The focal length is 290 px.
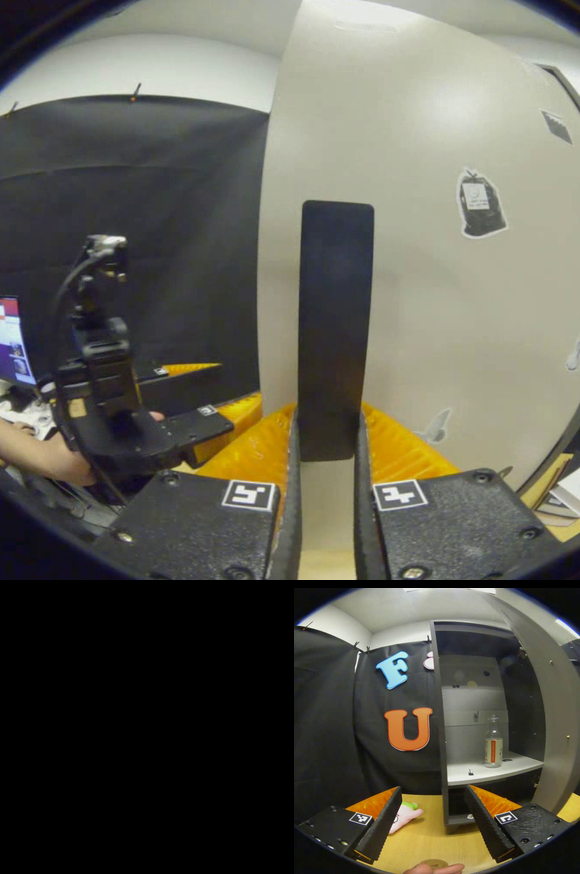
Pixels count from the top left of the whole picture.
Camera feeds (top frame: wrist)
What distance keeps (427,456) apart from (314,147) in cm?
18.2

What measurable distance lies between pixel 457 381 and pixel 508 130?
0.194 metres

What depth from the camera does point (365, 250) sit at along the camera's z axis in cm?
10.7

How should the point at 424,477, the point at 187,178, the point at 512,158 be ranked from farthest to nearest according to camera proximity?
the point at 187,178 > the point at 512,158 > the point at 424,477

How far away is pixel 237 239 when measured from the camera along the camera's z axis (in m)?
0.661

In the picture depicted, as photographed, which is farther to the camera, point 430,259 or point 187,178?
point 187,178

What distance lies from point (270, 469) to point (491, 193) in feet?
0.632

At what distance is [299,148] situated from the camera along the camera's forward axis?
145 millimetres

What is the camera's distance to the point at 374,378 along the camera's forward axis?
14.9cm

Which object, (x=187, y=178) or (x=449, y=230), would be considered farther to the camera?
(x=187, y=178)

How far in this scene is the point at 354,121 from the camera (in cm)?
14.3

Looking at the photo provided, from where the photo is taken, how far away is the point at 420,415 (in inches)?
5.56

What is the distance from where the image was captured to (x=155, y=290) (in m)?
0.581

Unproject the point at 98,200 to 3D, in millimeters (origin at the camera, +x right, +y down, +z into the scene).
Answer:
(-406, -211, 451)

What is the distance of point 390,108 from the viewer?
13.8 cm

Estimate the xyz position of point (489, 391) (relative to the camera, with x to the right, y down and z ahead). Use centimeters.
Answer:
(11.7, 6.9, 12.5)

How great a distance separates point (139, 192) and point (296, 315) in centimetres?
56.6
